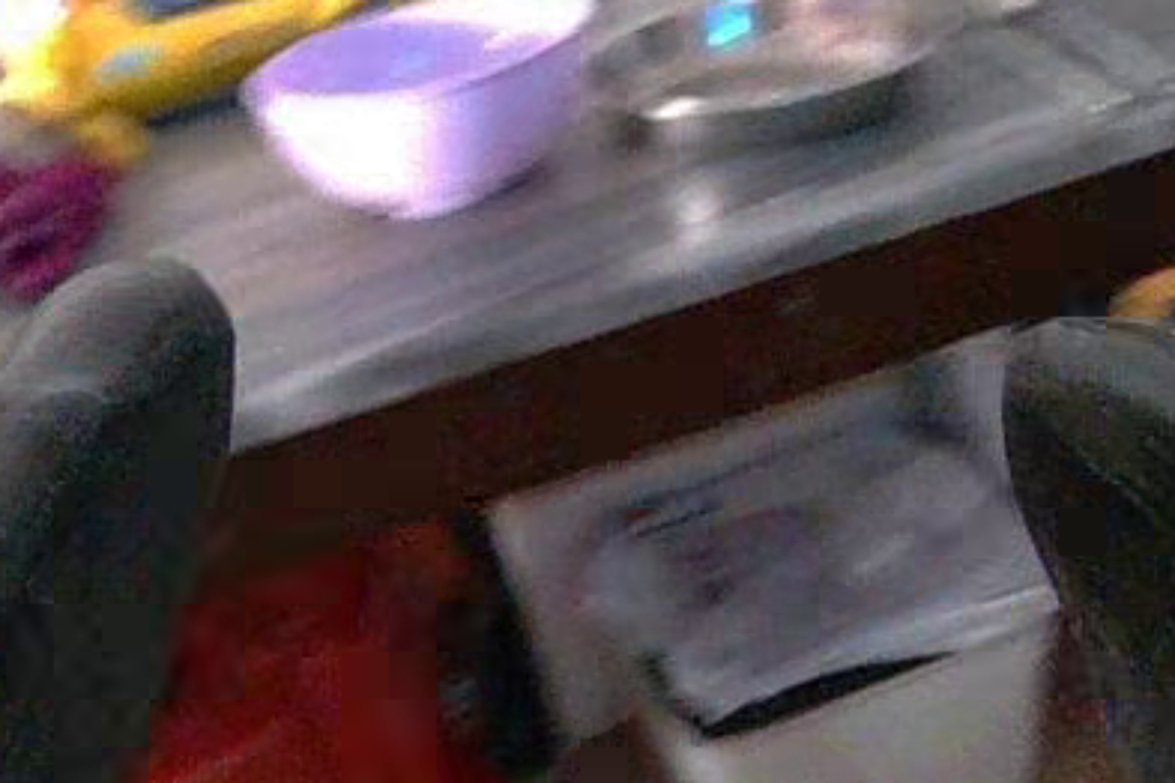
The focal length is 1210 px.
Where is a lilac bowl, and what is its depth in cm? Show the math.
Location: (408, 112)
Edges: (278, 149), (581, 66)
Apparent size = √((581 − 278)² + (149 − 66)²) = 314 px
Physical size ≈ 12.3 cm
Distance = focal length × physical size / apparent size = 1210 × 12.3 / 314 = 47.4 cm
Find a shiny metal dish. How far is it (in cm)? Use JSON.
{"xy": [793, 61], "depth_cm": 55.5}
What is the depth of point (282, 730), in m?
0.632
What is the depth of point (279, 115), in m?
0.461
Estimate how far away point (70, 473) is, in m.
0.069
